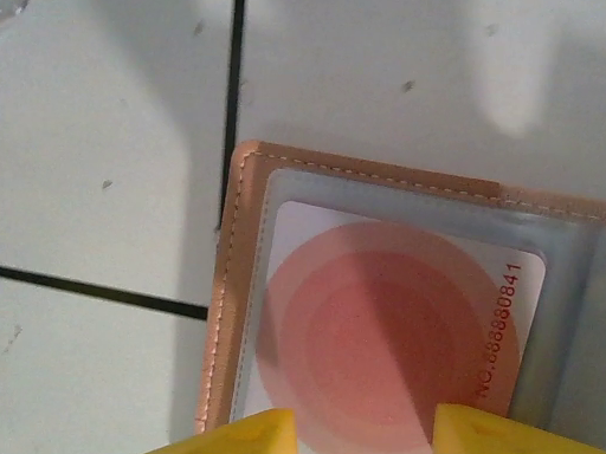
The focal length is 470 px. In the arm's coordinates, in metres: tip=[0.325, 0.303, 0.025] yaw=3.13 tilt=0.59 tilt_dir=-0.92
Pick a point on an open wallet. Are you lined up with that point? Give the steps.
Open wallet: at (226, 326)
Spot straight below the gripper: (379, 416)
Error right in the picture ≈ -0.040 m
Error up in the picture ≈ 0.019 m
Picture right, in the arm's axes = (cos(yaw), sin(yaw)) = (cos(3.13), sin(3.13)) = (-1.000, 0.012)
Picture up, in the arm's axes = (-sin(yaw), cos(yaw)) = (-0.012, -1.000)
Move = error right * picture right + error up * picture up = -0.040 * (-1.000, 0.012) + 0.019 * (-0.012, -1.000) = (0.040, -0.019) m
Target = tip + move = (0.325, 0.303) + (0.040, -0.019) = (0.365, 0.284) m
Length of the move = sqrt(0.040^2 + (-0.019)^2) = 0.044 m
Lined up (within 0.02 m)? 0.044 >= 0.02, so no
